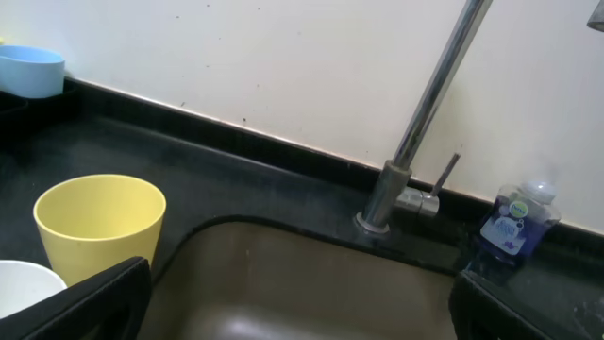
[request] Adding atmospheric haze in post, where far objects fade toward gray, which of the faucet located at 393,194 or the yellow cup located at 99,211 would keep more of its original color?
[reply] the yellow cup
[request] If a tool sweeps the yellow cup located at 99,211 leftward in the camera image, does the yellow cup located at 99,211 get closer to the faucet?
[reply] no
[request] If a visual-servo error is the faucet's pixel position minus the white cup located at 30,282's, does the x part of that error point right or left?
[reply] right
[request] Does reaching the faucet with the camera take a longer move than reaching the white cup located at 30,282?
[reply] yes
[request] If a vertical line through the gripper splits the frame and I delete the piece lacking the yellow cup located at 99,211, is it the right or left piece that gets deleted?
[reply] right
